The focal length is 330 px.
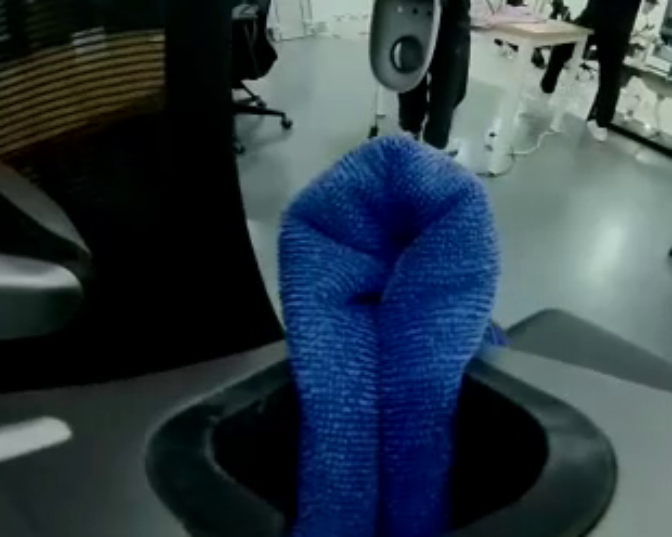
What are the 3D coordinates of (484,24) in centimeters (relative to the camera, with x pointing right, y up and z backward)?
(62.8, 102.4, -104.2)

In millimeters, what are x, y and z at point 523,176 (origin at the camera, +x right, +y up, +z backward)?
(1020, 462, -1545)

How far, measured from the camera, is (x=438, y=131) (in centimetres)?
147.7

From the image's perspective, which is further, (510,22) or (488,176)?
(488,176)

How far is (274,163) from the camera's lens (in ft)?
5.463

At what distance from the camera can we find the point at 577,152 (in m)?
1.694

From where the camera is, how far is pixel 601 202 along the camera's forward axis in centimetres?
136.3

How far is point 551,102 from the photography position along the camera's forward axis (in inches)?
88.76

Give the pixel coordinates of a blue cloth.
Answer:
[384, 284]

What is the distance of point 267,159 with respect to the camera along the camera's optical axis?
66.57 inches

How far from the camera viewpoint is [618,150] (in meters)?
1.692

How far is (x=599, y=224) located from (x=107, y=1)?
1.799 meters

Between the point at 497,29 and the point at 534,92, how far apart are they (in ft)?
6.725

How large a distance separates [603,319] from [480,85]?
2428 mm

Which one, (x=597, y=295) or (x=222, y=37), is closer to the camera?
(x=222, y=37)

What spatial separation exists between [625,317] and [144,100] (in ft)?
4.716

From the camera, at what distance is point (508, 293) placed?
1111mm

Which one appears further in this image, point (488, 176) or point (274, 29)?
point (274, 29)
